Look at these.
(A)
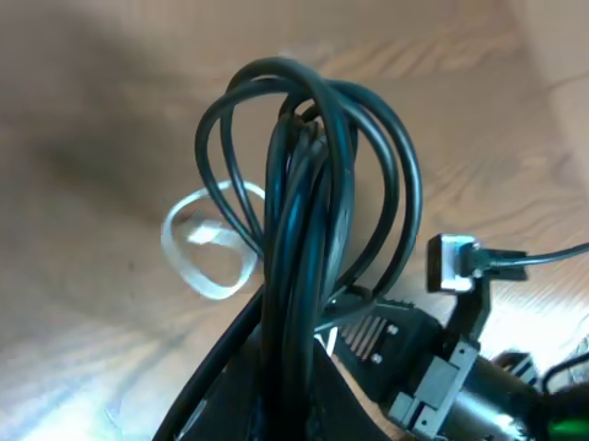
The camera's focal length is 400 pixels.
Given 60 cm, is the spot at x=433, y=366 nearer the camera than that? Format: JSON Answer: {"answer": true}
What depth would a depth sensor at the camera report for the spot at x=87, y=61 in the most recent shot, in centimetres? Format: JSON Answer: {"answer_cm": 32.5}
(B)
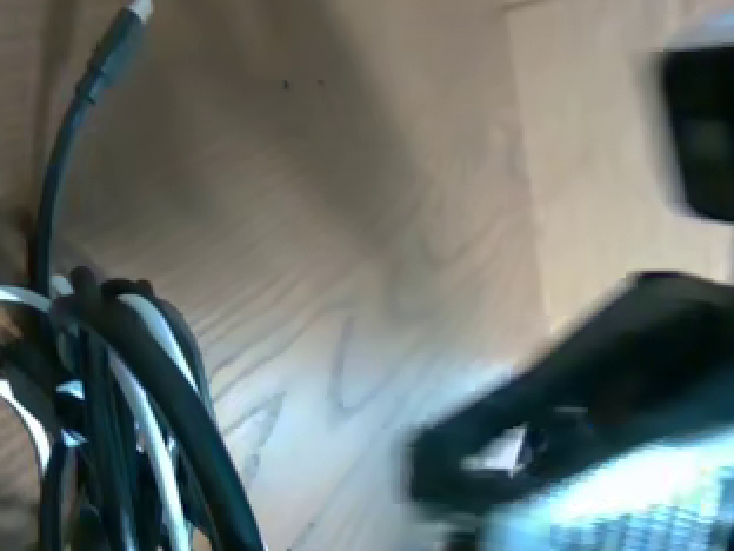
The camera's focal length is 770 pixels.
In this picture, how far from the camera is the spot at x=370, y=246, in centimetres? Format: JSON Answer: {"answer_cm": 42.4}
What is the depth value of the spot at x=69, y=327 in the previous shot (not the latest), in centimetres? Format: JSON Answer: {"answer_cm": 28.1}
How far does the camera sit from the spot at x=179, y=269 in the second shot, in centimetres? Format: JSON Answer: {"answer_cm": 25.3}
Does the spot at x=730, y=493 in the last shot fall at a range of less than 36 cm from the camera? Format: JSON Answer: {"answer": true}
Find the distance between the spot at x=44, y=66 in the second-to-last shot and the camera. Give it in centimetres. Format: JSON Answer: {"answer_cm": 30.7}
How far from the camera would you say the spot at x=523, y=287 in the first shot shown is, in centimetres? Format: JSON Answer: {"answer_cm": 56.7}
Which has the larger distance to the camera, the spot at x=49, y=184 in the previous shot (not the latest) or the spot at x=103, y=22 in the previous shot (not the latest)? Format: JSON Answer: {"answer": "spot at x=103, y=22 in the previous shot (not the latest)"}
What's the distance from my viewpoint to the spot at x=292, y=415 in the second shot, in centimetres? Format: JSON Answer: {"answer_cm": 32.2}
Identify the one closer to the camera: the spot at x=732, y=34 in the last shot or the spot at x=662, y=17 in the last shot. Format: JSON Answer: {"answer": "spot at x=732, y=34 in the last shot"}
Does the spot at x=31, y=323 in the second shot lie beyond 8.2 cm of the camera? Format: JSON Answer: {"answer": true}
